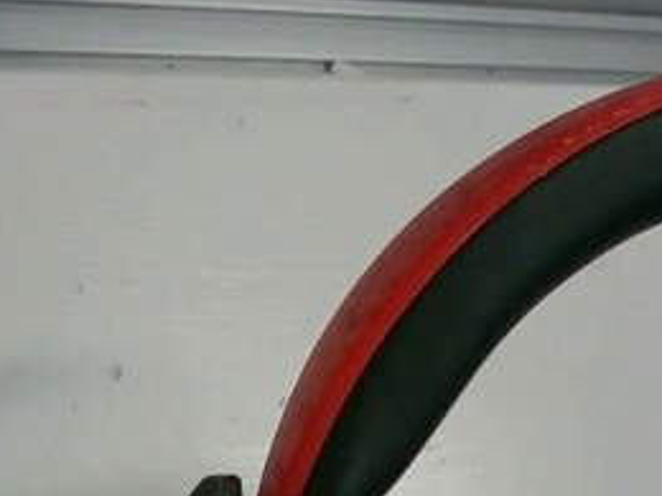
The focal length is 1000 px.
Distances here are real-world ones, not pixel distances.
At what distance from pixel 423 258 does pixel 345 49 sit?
506 millimetres

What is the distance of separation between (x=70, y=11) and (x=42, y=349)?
0.623 feet

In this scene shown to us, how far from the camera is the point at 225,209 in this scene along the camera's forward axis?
53.4 cm

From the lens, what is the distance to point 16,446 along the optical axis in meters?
0.461

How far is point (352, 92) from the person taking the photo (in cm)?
58.5

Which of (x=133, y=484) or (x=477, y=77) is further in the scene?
(x=477, y=77)

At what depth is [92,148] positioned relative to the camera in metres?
0.517

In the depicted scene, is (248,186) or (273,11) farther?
(273,11)

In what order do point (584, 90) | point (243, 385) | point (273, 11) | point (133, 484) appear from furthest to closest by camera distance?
1. point (584, 90)
2. point (273, 11)
3. point (243, 385)
4. point (133, 484)

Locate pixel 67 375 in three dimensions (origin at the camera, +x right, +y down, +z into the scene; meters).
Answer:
(-0.130, 0.061, 0.479)

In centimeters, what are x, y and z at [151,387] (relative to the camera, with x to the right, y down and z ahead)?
(-9.1, 6.9, 49.2)

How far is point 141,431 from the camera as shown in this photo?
1.588 feet

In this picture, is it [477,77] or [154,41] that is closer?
[154,41]

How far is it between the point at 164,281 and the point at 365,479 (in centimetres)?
40.8

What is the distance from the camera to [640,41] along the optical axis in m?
0.692

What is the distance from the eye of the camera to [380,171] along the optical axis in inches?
22.66

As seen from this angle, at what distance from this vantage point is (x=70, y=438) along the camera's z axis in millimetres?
471

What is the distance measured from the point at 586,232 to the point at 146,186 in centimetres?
42.5

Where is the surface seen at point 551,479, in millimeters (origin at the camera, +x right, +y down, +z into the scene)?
(125, 131, 559)

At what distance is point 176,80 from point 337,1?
125mm

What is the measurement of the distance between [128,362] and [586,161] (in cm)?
40.3

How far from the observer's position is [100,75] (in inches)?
20.96

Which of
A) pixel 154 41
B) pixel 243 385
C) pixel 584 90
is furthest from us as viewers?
pixel 584 90
